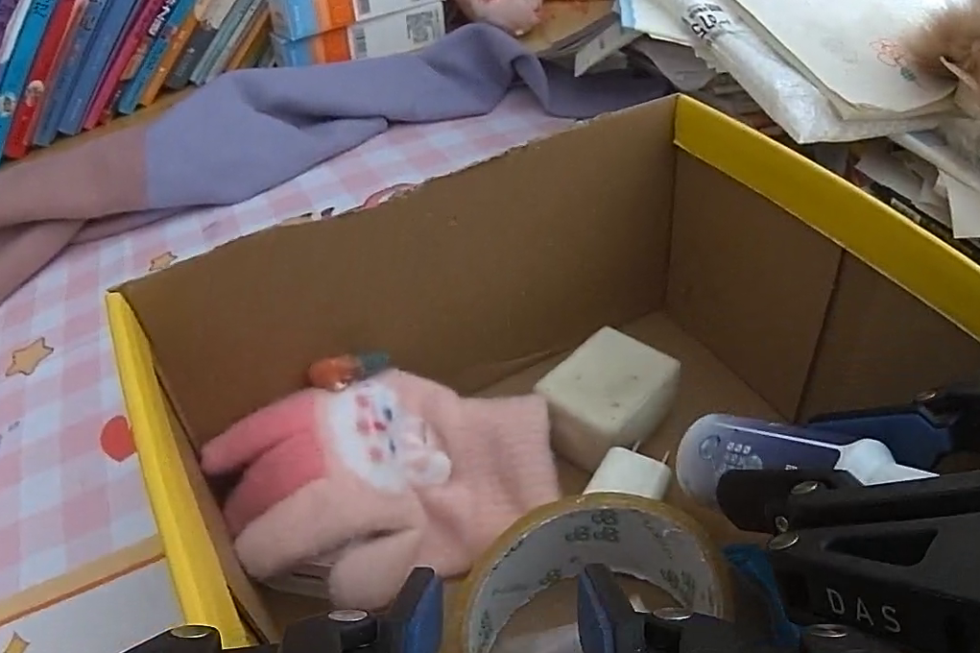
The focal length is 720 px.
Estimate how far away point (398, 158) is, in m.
0.50
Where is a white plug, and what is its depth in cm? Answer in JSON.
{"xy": [628, 474], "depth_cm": 25.3}
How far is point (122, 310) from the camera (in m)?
0.19
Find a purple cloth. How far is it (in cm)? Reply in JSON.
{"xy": [282, 133], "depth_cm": 48.0}
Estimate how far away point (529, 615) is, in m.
0.24
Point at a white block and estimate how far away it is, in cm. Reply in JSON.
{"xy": [609, 388], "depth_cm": 28.0}
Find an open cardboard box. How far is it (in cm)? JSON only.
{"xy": [848, 201], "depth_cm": 22.2}
